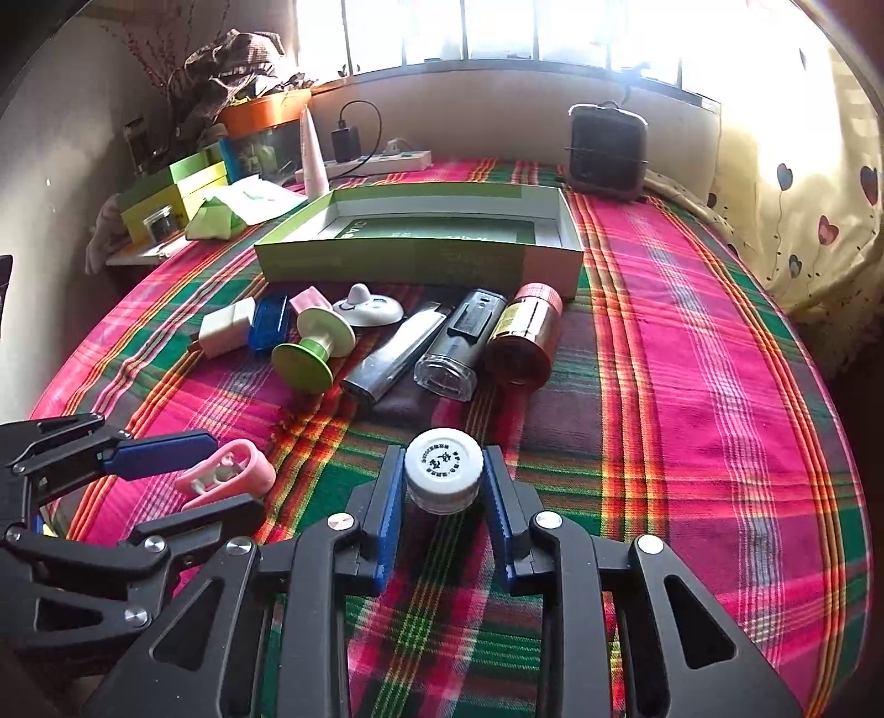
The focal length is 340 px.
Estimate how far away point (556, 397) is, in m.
0.152
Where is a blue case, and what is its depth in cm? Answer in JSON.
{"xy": [269, 322], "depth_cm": 18.7}
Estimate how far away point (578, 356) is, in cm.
17.1
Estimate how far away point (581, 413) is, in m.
0.144
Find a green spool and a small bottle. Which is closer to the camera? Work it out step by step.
Green spool: at (312, 348), depth ≈ 15.3 cm
Small bottle: at (443, 469), depth ≈ 10.8 cm
Depths: 10.8 < 15.3
Closer to the camera: small bottle
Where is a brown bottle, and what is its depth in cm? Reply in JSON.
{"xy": [525, 337], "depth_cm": 13.7}
